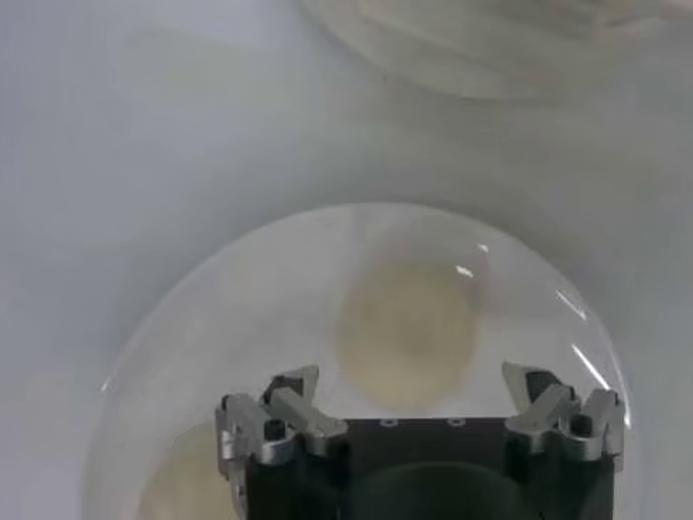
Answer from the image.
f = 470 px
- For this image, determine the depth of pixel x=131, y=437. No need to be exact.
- The camera is 26 centimeters from pixel x=131, y=437.
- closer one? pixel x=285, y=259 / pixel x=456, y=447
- Going with pixel x=456, y=447.
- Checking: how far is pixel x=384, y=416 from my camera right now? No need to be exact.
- Close to 27 centimeters.
